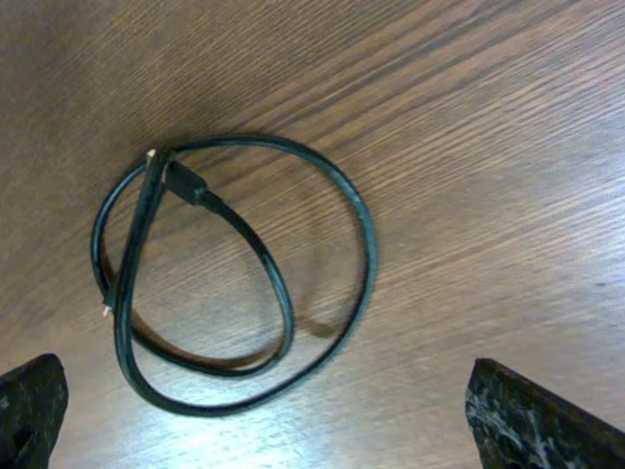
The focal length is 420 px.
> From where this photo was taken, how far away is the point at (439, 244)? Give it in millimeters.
roughly 201 millimeters
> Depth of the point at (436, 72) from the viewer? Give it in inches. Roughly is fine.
roughly 7 inches
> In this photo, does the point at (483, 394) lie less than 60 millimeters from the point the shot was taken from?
no
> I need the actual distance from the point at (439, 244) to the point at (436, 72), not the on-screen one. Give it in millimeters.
roughly 75 millimeters
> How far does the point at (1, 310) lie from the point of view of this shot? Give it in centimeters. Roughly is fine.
roughly 27 centimeters
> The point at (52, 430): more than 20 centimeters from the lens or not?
no
